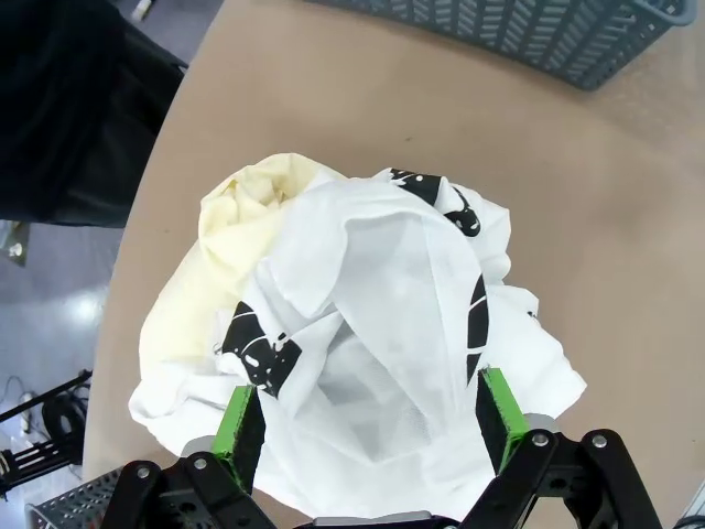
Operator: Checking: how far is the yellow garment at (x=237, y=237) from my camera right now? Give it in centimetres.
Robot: Depth: 21.3 cm.
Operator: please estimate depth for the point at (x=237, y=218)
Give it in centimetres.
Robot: Roughly 22.0 cm from the viewpoint.
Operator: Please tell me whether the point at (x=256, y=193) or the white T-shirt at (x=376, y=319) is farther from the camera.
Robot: The point at (x=256, y=193), by depth.
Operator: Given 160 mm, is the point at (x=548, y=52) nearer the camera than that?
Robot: No
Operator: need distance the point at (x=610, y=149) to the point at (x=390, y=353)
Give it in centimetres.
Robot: 23.4 cm
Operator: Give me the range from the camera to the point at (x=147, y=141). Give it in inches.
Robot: 20.9 in.
